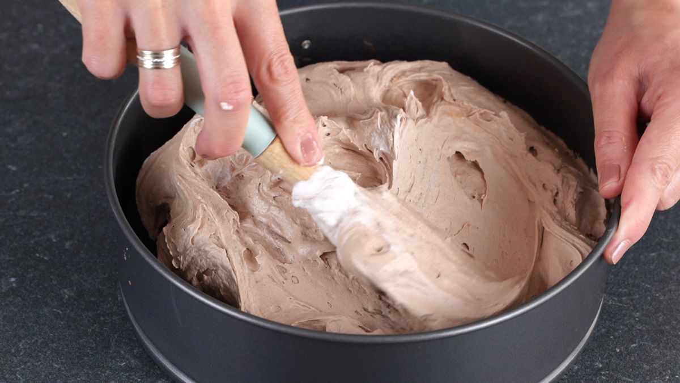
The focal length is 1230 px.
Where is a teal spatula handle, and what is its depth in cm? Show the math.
Pixel: (197, 101)
Edge pixels: (179, 65), (268, 144)
Size in the image = sqrt((268 - 179)^2 + (144 - 65)^2) = 119 px
Physical size ≈ 6.0 cm
Depth = focal length * physical size / size in the image = 1230 * 6.0 / 119 = 62.0 cm
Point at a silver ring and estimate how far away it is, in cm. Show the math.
Pixel: (158, 58)
Edge pixels: (136, 59), (179, 57)
Size in the image = sqrt((179 - 136)^2 + (59 - 57)^2) = 43 px
Physical size ≈ 2.1 cm
Depth = focal length * physical size / size in the image = 1230 * 2.1 / 43 = 60.1 cm
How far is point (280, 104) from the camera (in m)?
0.621
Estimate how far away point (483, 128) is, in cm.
75.5
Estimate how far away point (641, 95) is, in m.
0.705
